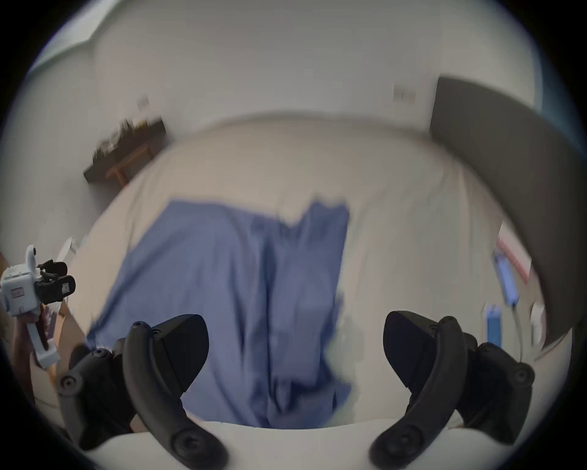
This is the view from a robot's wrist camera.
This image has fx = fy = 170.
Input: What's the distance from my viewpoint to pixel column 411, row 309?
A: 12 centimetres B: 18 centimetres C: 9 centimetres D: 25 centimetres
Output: D
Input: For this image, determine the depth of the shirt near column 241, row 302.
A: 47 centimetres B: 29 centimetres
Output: B
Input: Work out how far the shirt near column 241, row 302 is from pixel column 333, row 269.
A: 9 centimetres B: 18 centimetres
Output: B
